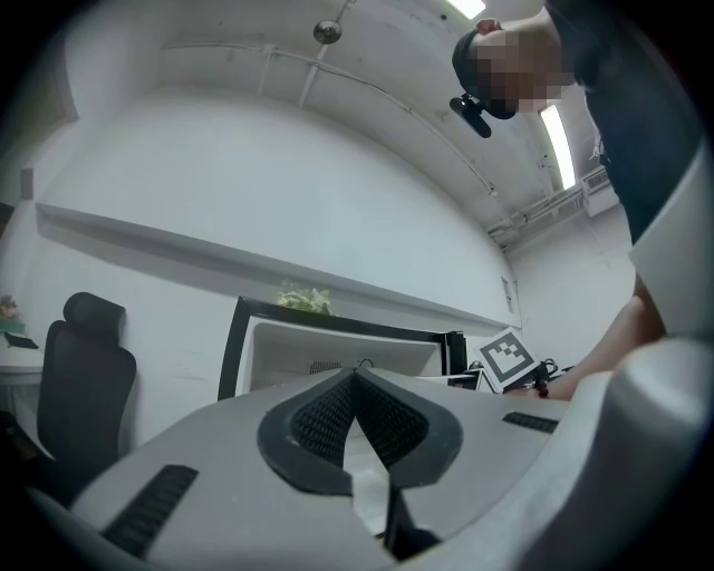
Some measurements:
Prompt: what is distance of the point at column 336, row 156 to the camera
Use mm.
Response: Approximately 1081 millimetres

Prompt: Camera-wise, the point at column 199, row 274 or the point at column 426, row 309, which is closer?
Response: The point at column 199, row 274

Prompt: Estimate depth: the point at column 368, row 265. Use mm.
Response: Approximately 867 millimetres

